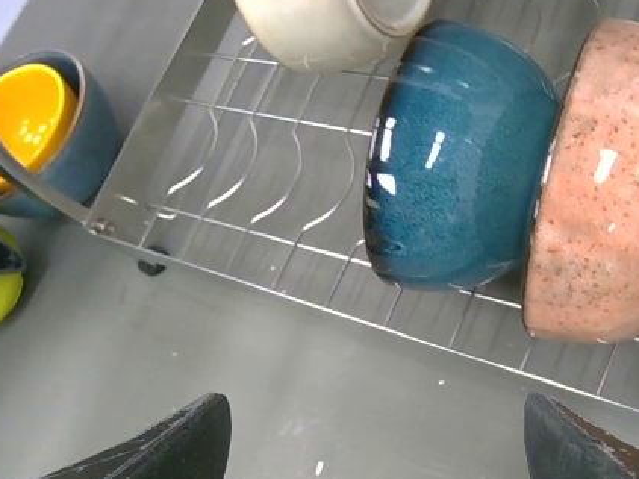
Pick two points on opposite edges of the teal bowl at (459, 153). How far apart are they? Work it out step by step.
True span ≈ 10.7 cm
Opposite edges: (425, 288), (487, 33)
Span in pixels = √((487 - 425)² + (288 - 33)²) = 262 px
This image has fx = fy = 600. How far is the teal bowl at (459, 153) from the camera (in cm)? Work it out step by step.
Depth = focal length · true span / span in pixels = 600 · 10.7 / 262 = 24.5 cm
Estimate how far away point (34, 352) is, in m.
0.465
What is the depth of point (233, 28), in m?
0.504
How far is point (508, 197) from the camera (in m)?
0.231
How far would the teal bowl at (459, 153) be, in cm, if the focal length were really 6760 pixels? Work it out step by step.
Depth = focal length · true span / span in pixels = 6760 · 10.7 / 262 = 276.1 cm
